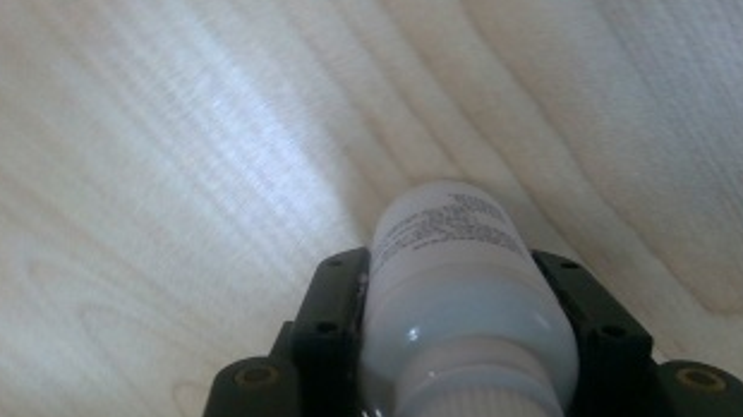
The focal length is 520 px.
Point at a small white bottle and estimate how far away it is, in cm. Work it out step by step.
Pixel: (451, 295)
Edge pixels: (360, 369), (578, 369)
Size in pixels = 578 - 360 = 218 px
Physical size ~ 3.1 cm
Depth = focal length * physical size / size in pixels = 520 * 3.1 / 218 = 7.4 cm
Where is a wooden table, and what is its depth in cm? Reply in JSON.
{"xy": [104, 164], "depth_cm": 11.3}
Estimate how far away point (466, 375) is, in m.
0.065
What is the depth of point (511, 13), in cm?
9.9
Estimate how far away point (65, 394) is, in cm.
13.9
